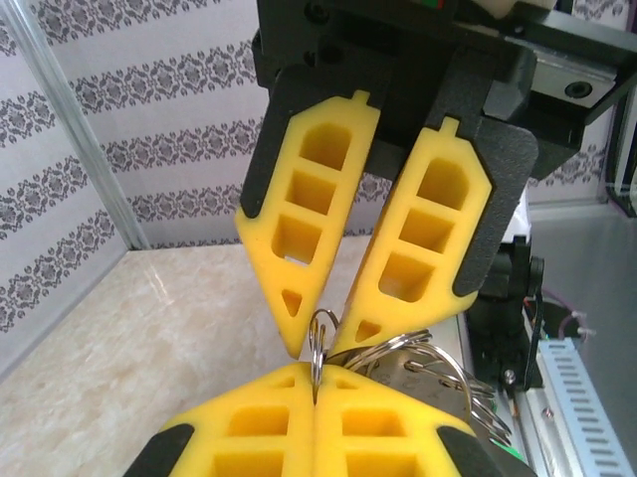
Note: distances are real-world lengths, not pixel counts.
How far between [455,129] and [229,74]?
0.71 m

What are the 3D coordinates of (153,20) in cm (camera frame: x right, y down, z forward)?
(-27.9, -39.2, 68.4)

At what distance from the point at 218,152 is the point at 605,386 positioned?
0.73m

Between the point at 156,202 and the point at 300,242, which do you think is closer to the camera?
the point at 300,242

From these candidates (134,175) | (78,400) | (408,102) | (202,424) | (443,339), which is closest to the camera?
(202,424)

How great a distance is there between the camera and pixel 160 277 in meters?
0.79

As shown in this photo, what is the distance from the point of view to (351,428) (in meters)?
0.07

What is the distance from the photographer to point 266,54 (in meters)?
0.12

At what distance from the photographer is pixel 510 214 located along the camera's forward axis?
0.09 meters

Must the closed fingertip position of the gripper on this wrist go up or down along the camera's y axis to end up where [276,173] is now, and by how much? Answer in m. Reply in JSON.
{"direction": "up", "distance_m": 0.051}

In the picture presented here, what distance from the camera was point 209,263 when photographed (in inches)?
31.45

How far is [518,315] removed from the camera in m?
0.46

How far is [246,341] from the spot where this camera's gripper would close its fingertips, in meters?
0.52

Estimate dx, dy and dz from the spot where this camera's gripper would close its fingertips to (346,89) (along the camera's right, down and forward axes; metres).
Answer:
(0.008, -0.071, 0.002)

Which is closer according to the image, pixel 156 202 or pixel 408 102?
pixel 408 102

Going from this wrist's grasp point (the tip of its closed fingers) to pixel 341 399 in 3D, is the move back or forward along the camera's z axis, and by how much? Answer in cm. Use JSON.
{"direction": "back", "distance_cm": 2.1}

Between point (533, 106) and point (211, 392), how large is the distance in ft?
1.69

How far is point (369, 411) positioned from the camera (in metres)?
0.07

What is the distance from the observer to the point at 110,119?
81.3 cm

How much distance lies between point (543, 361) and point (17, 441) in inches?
26.81

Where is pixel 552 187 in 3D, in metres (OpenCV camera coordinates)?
(0.439, -0.099, 0.707)

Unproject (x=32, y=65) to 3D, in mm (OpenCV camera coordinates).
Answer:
(-538, -341, 745)

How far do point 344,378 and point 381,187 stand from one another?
0.72 meters

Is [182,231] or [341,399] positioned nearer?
[341,399]

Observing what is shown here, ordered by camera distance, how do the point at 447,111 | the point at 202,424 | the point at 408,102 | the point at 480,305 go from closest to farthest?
the point at 202,424
the point at 447,111
the point at 408,102
the point at 480,305

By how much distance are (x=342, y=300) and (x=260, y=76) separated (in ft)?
1.69

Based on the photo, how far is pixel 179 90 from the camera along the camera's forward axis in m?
0.75
